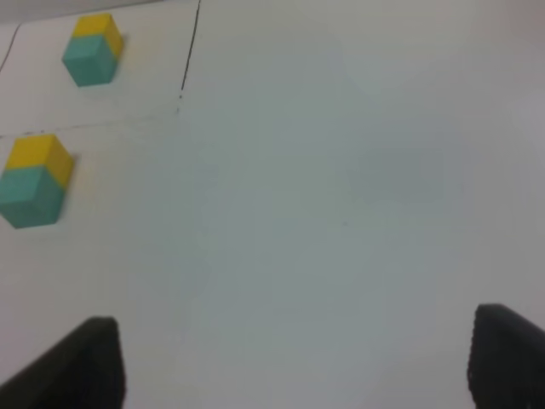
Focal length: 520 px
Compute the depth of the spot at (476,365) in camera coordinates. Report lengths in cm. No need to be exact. 12 centimeters.
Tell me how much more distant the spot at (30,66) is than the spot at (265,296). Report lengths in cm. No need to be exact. 25 centimeters.
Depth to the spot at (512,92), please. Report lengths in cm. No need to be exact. 50 centimeters.
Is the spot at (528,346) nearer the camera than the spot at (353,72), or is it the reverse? The spot at (528,346).
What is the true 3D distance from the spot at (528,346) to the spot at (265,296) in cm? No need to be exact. 31 centimeters.
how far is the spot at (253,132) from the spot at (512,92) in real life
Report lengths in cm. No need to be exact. 25 centimeters.
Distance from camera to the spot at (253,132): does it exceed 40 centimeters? Yes.
